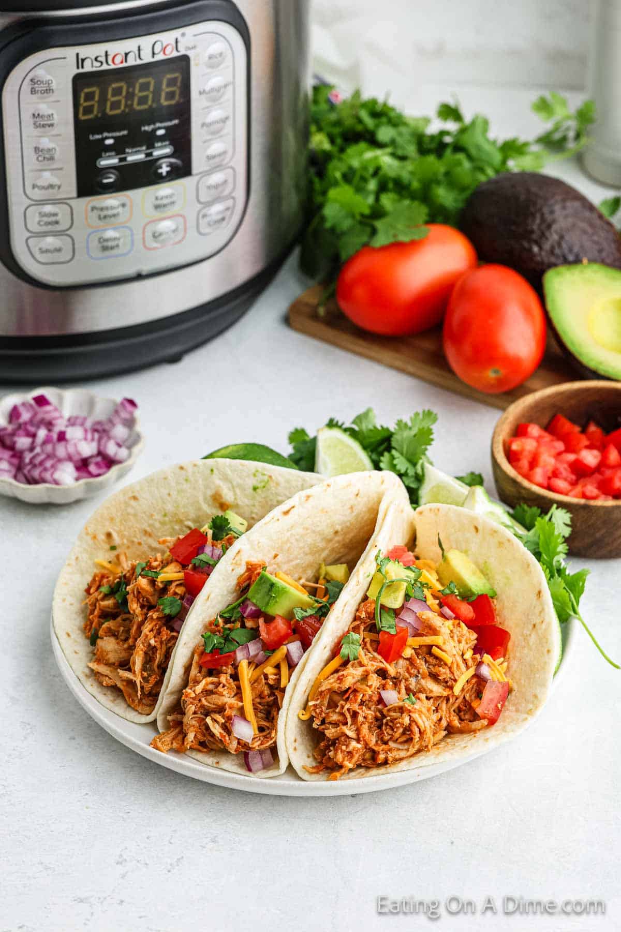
Operator: Taking depth into account, what's the distance between the lime wedge located at 251,455 and the white plate located at 236,780? A rough figure will do.
Robot: About 19 cm
Operator: Taking depth into account, what's the distance between the flour tortilla located at 297,555 and the red tomato located at 405,281? A rough figure will do.
Robot: About 28 cm
Operator: Check the length of the lime wedge located at 251,455. A rough figure will do.
Robot: About 5 cm
